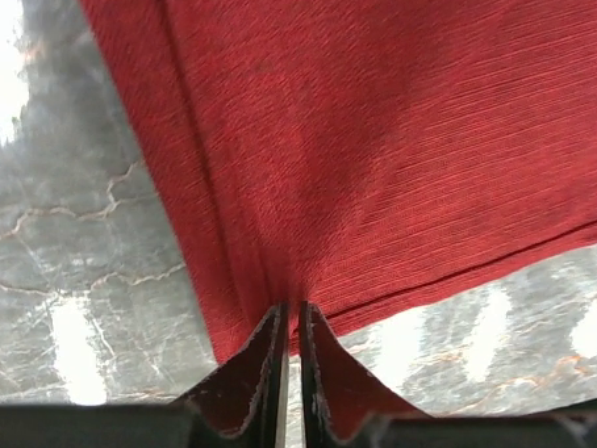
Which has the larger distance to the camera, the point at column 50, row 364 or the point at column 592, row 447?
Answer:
The point at column 50, row 364
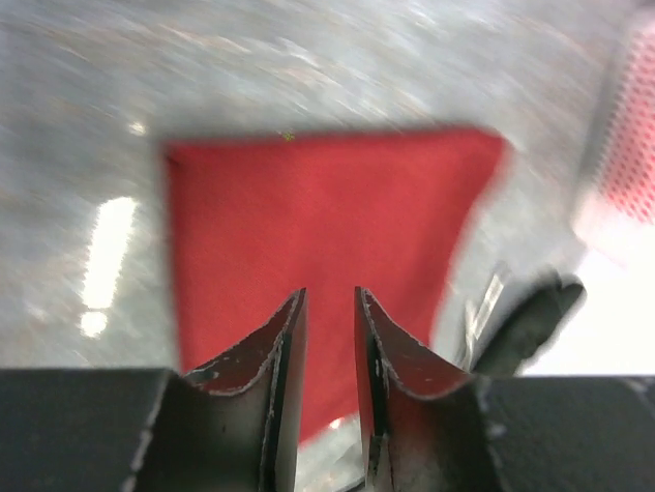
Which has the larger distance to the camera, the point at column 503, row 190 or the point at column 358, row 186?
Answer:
The point at column 503, row 190
